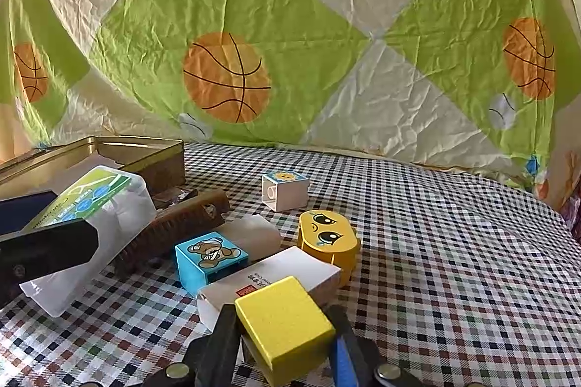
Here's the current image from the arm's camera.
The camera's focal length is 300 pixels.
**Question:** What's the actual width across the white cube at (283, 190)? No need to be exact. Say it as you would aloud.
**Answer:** five centimetres

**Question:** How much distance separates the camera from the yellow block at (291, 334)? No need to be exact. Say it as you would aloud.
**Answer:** nine centimetres

